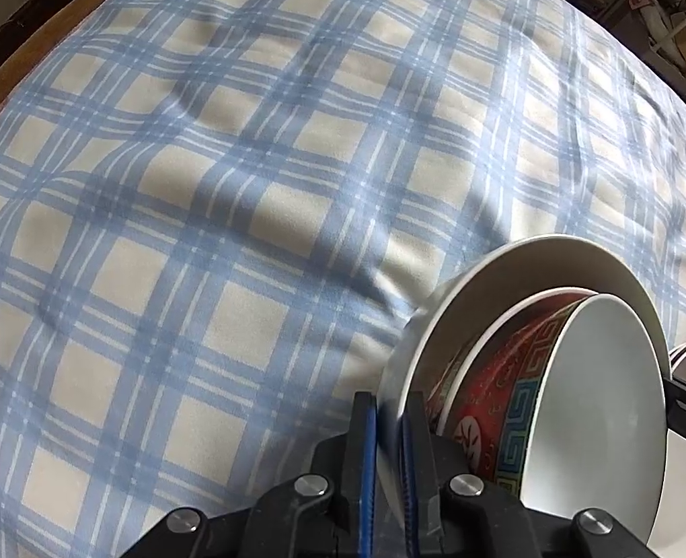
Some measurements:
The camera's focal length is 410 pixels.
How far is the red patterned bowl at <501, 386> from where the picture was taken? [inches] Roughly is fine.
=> 4 inches
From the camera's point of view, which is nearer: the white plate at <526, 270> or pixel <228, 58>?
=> The white plate at <526, 270>
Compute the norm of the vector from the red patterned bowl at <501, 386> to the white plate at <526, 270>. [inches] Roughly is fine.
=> 2 inches
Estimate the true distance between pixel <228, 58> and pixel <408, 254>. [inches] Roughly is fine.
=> 6 inches
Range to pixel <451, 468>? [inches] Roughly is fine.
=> 3 inches
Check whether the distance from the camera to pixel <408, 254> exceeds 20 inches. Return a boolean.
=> False
